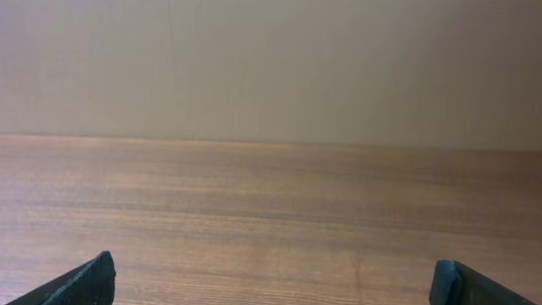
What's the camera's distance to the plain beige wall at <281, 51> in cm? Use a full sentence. The camera is separated from the plain beige wall at <281, 51> by 56.5 centimeters.
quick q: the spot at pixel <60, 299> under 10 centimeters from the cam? yes
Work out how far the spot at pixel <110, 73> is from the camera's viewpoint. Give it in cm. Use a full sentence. The image puts the spot at pixel <110, 73> at a depth of 60.7 centimeters.
